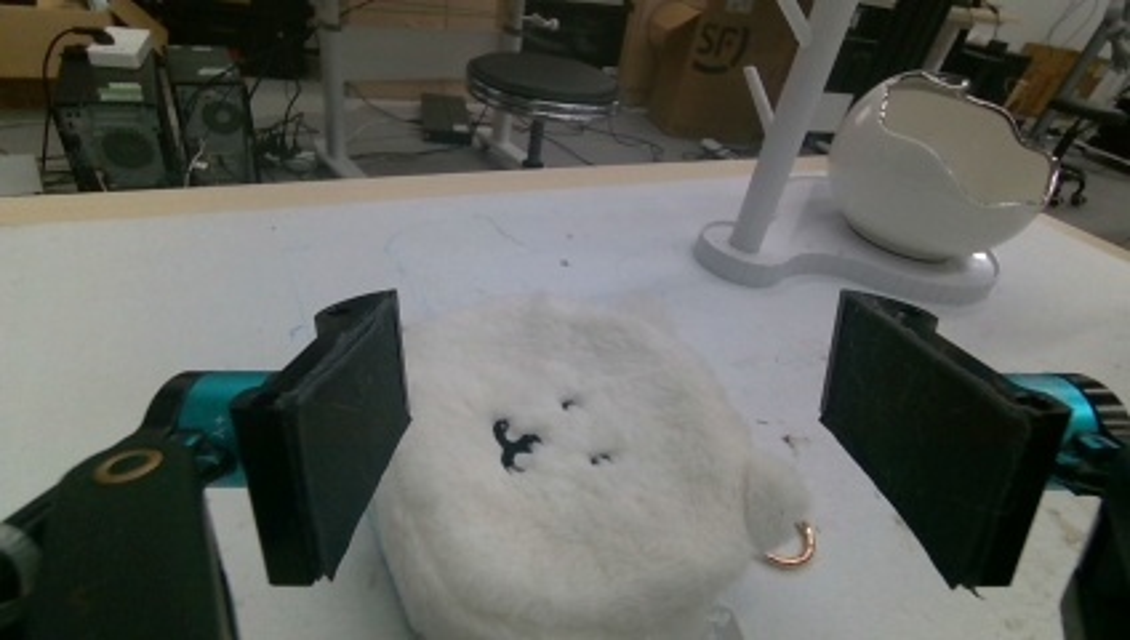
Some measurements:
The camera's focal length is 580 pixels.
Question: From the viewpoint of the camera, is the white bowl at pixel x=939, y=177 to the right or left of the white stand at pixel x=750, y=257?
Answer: Right

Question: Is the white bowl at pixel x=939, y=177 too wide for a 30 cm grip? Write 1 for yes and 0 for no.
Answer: 0

